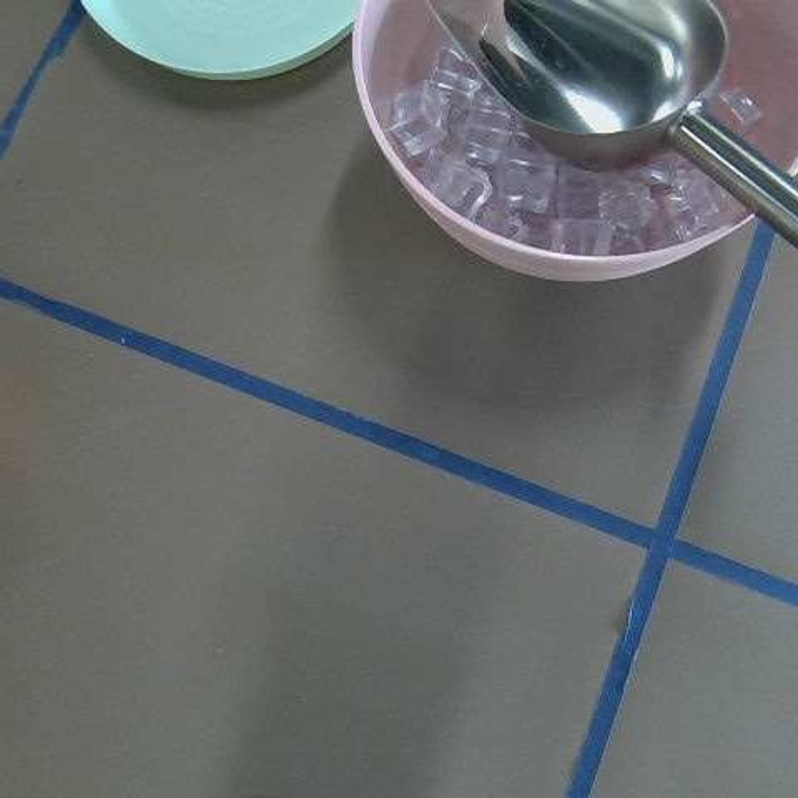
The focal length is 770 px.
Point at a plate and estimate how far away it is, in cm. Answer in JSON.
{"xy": [216, 40], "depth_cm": 41.9}
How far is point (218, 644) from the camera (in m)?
0.36
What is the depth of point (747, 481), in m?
0.37
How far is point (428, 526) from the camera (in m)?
0.37
